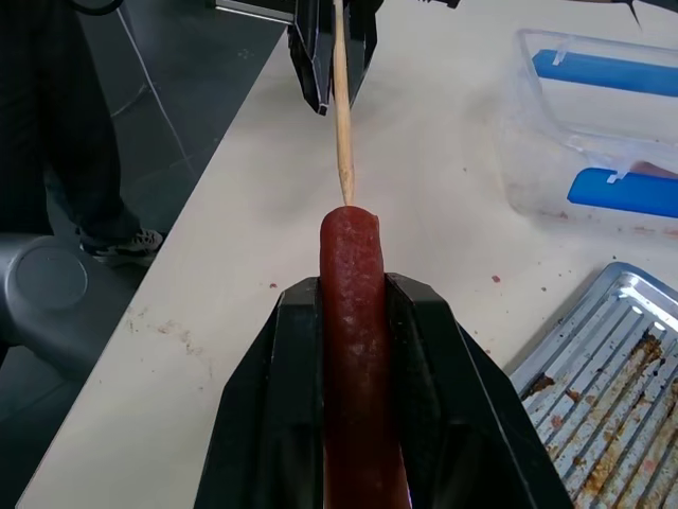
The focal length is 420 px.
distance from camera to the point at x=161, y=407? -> about 17.2 cm
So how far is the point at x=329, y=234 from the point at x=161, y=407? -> about 12.5 cm
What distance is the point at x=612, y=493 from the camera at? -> about 17.3 cm
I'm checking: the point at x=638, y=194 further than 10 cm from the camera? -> yes
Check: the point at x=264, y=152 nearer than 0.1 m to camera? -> no
